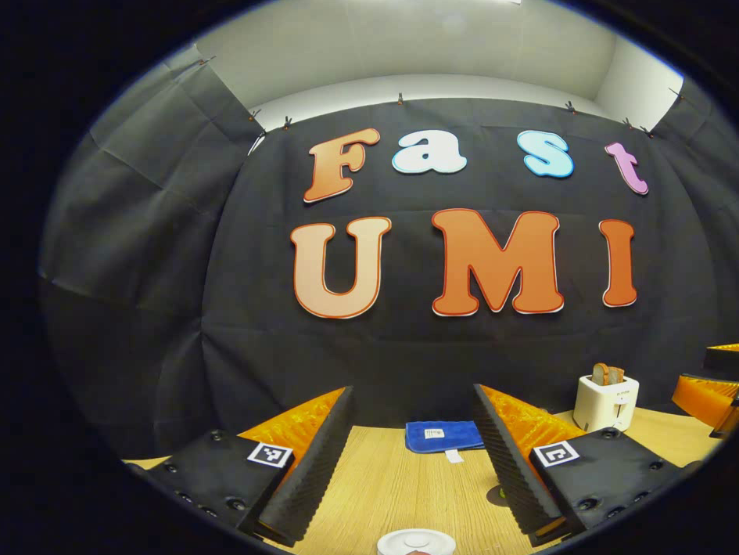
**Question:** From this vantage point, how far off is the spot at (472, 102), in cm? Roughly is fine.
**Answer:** About 76 cm.

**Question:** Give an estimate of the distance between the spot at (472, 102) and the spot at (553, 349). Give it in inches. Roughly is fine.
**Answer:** Straight line: 44 in.

